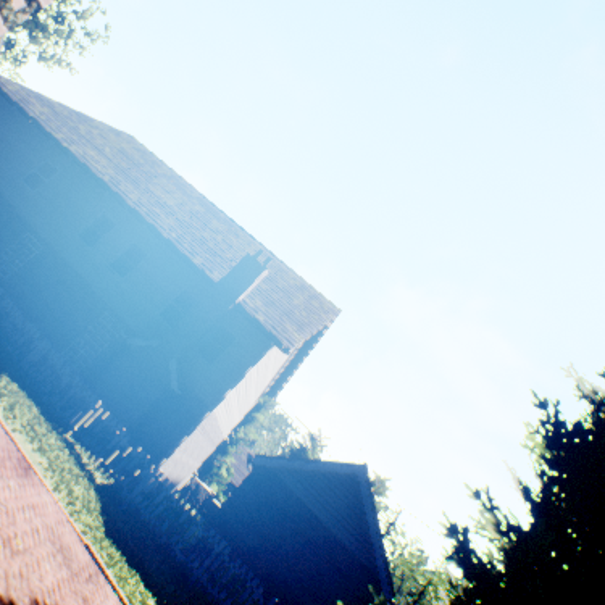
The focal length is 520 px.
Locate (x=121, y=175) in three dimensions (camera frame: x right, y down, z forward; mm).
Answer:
(-8519, -5980, 22714)

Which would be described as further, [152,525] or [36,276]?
[36,276]

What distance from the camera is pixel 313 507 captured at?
1825 centimetres

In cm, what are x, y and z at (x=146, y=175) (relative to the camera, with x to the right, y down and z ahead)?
(-795, -644, 2457)

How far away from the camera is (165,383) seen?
60.2 feet

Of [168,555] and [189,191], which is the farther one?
[189,191]

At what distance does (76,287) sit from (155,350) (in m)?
4.40

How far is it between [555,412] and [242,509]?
10.0 m

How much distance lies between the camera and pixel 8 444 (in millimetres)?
10519

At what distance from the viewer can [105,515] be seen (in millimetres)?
13332

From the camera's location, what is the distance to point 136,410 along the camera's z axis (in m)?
18.0

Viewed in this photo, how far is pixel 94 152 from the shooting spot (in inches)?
899

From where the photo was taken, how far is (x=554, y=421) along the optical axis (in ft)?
44.7

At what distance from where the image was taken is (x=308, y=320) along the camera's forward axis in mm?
22720

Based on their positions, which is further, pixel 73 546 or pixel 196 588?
pixel 196 588

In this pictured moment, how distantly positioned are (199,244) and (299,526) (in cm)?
1129

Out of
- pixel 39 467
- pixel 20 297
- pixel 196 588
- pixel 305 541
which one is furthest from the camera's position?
pixel 20 297

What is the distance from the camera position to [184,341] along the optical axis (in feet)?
62.0

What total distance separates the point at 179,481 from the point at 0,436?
16325mm

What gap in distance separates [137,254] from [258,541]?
1139cm

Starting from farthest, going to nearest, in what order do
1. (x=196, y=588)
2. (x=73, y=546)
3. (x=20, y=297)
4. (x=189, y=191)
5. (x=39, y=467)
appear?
(x=189, y=191)
(x=20, y=297)
(x=196, y=588)
(x=39, y=467)
(x=73, y=546)

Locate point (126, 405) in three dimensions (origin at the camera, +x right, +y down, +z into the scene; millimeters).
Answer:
(-6210, 3509, 17961)

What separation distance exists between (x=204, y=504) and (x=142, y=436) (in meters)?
14.3
